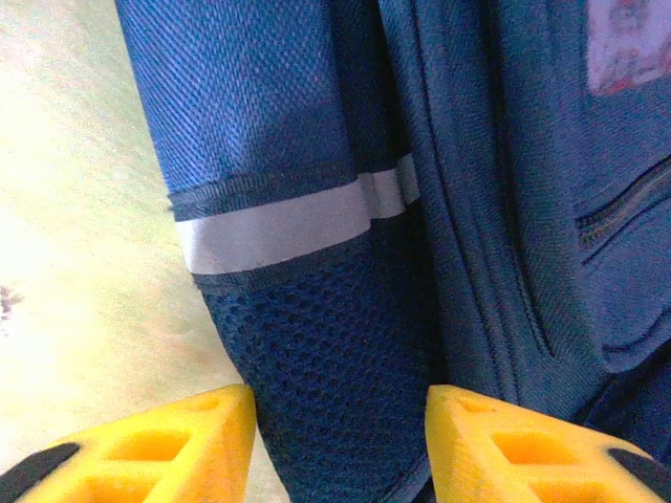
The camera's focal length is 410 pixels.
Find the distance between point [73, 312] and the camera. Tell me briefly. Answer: Roughly 3.3 in.
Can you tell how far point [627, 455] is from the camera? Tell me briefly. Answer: Somewhere near 2.4 in.
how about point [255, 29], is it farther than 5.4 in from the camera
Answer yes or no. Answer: No.
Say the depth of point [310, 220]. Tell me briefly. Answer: Around 3.1 in.
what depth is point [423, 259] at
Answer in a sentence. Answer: Its depth is about 4.3 in.
